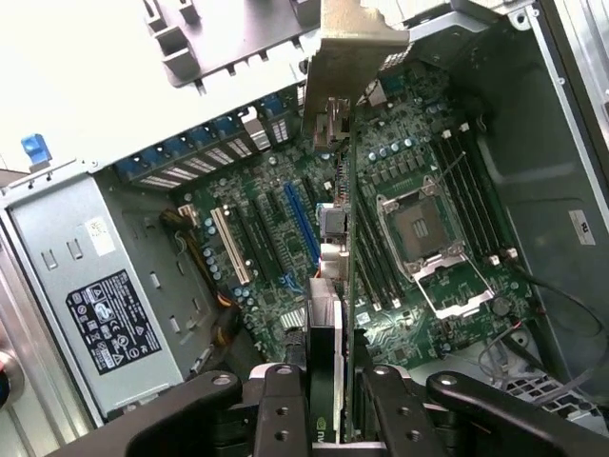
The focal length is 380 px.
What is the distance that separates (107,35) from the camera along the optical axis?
16.48 inches

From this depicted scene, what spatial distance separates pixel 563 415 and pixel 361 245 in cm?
25.1

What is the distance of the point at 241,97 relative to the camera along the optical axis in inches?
10.04

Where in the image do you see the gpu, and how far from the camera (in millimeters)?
(348,275), 131 millimeters

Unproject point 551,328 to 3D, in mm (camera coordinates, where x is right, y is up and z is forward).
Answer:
(274, -106, 409)

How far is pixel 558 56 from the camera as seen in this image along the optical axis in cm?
25.3

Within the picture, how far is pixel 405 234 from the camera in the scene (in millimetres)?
406

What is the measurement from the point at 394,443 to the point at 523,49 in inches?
11.78

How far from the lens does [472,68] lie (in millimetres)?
347

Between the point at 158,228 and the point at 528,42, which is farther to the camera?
the point at 158,228

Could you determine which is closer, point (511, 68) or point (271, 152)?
point (511, 68)

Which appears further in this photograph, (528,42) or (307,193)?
(307,193)

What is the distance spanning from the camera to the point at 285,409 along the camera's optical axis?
87 mm

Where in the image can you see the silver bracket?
(354, 47)

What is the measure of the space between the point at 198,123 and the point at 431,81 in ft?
0.882

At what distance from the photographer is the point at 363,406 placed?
10.6cm

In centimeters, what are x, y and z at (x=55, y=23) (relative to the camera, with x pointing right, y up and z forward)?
(-28.0, 23.7, 41.8)

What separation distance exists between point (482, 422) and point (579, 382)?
328 millimetres

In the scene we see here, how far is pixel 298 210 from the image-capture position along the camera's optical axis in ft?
1.315
